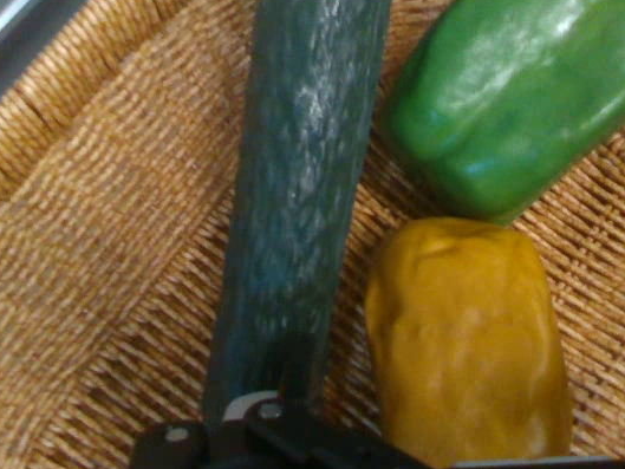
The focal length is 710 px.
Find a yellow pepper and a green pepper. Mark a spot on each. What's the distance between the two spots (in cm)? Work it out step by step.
Yellow pepper: pixel (466, 337), depth ≈ 19.1 cm
Green pepper: pixel (519, 76), depth ≈ 20.8 cm
Difference in the image plane ≈ 7.5 cm
Depth difference = 20.8 - 19.1 = 1.7 cm
Total distance = √(difference in the image plane² + depth difference²) = √(7.5² + 1.7²) = 7.7 cm
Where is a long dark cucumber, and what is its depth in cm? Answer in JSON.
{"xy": [301, 169], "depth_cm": 18.8}
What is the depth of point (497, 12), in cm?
20.9
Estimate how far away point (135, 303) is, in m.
0.249
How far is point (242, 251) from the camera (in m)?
0.190
